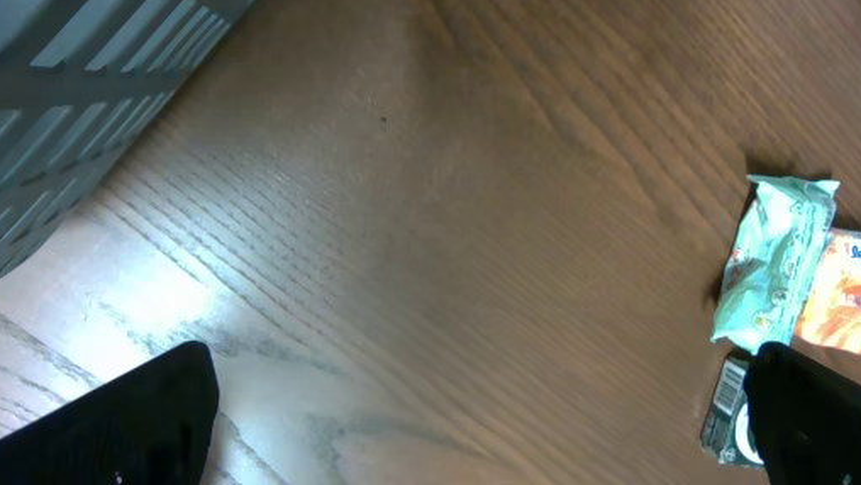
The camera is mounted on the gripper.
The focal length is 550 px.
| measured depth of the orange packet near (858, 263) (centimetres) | 34.8 |
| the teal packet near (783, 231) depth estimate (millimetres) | 330 |
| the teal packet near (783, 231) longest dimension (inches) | 4.3 |
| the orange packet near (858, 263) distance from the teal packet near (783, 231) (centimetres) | 6.5 |
